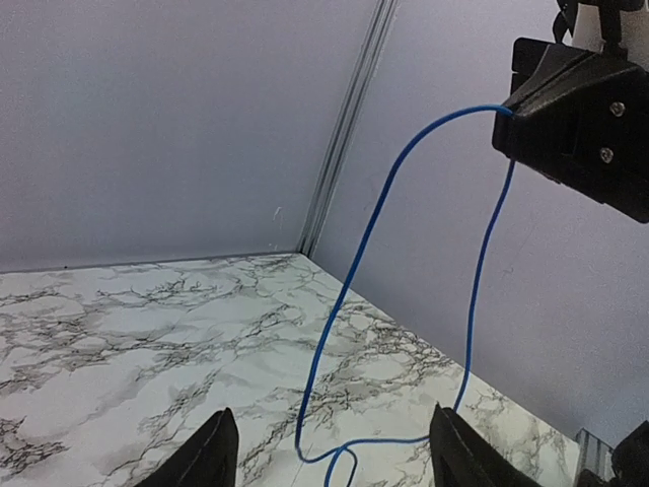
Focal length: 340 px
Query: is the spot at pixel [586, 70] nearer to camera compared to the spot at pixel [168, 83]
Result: yes
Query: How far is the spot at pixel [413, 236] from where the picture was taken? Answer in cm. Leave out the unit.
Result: 66.2
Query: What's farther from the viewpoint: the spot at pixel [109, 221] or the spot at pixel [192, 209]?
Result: spot at pixel [192, 209]
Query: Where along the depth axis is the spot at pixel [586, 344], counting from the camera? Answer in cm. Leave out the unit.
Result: 44.1
